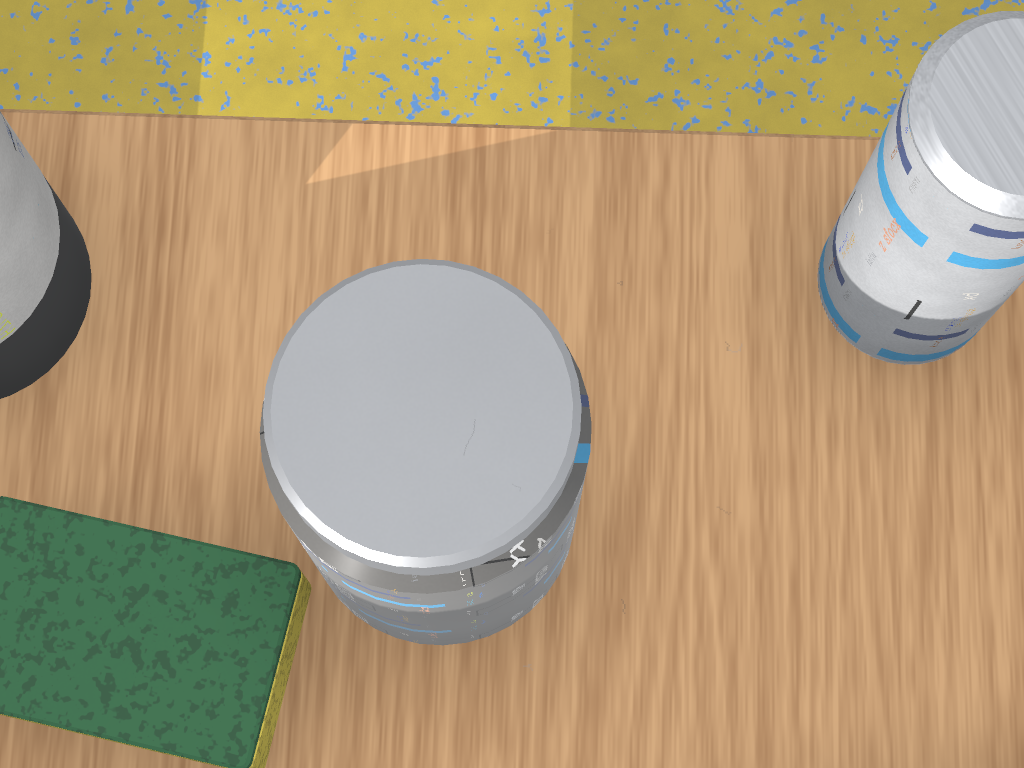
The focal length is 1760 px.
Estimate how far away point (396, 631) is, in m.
0.489
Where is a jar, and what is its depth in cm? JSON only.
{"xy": [428, 447], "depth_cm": 39.4}
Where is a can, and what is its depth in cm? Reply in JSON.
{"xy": [937, 204], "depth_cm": 42.0}
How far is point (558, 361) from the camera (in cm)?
39.9
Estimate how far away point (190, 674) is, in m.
0.476
